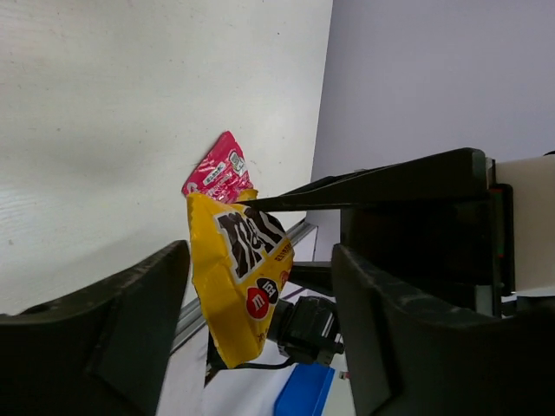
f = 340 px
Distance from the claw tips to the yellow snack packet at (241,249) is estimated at two centimetres.
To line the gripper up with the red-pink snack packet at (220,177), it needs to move five centimetres left.
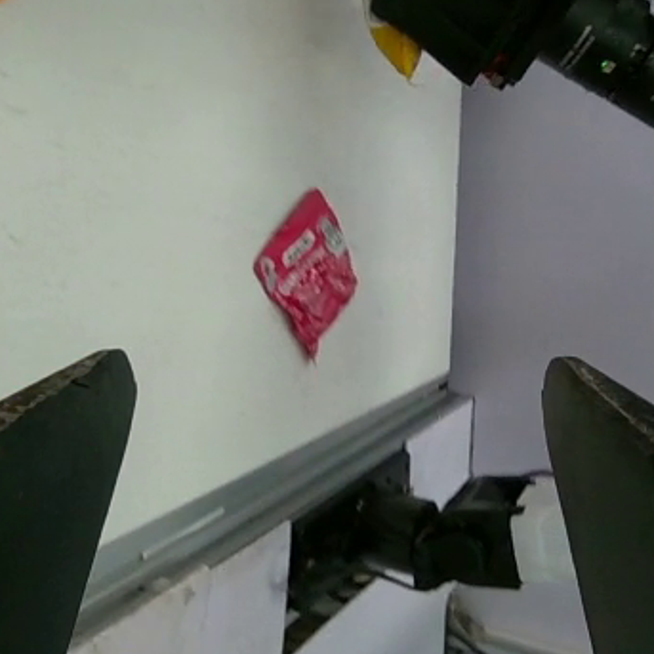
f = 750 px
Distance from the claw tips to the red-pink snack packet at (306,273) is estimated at thirty-seven centimetres.
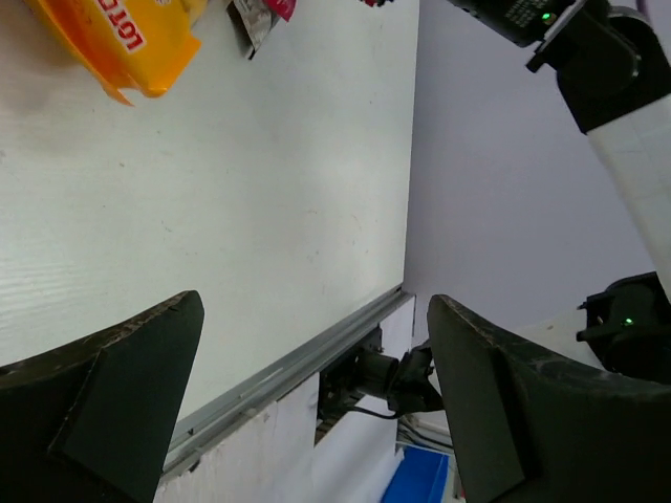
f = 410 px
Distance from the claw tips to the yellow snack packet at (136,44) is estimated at fourteen centimetres.
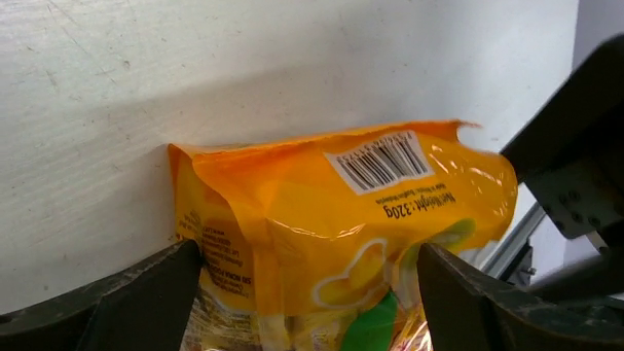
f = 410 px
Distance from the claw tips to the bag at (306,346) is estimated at three centimetres.
